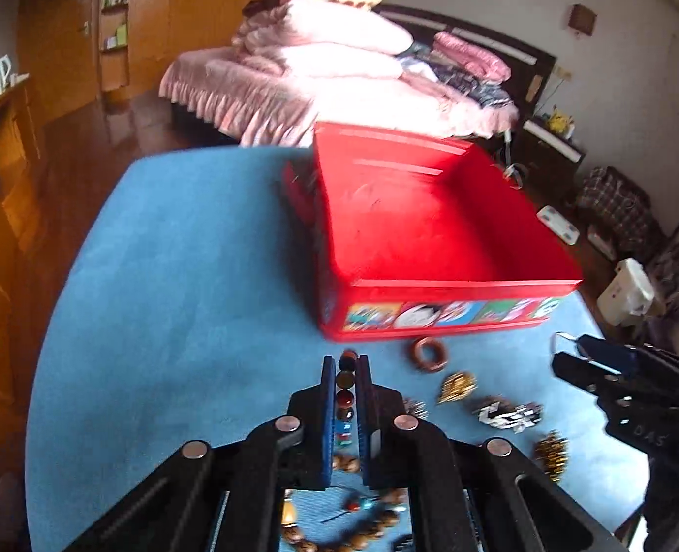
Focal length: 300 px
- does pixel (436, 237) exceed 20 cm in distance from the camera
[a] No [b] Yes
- [b] Yes
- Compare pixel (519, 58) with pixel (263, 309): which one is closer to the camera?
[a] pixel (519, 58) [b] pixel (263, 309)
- [b] pixel (263, 309)
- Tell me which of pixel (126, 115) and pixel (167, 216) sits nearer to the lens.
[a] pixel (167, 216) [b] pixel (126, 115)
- [a] pixel (167, 216)
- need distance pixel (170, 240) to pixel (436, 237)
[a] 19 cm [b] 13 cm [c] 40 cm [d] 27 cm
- [d] 27 cm
